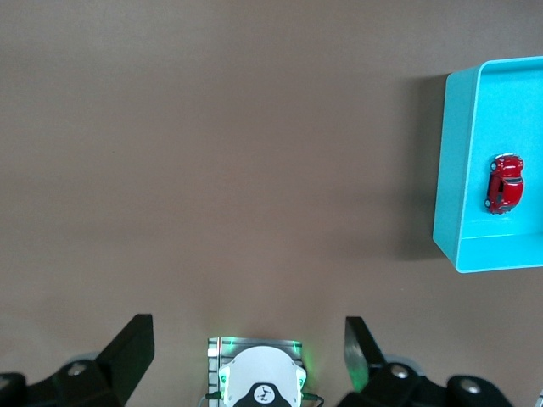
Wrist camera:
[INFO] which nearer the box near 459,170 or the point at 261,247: the box near 459,170
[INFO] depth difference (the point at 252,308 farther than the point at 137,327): 52.7 centimeters
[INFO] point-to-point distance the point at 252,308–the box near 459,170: 45.1 centimeters
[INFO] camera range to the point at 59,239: 60.3 centimeters
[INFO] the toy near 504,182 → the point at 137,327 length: 62.9 centimeters
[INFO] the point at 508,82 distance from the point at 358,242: 36.4 centimeters
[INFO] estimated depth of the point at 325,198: 58.9 centimeters
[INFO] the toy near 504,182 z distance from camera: 56.1 centimeters
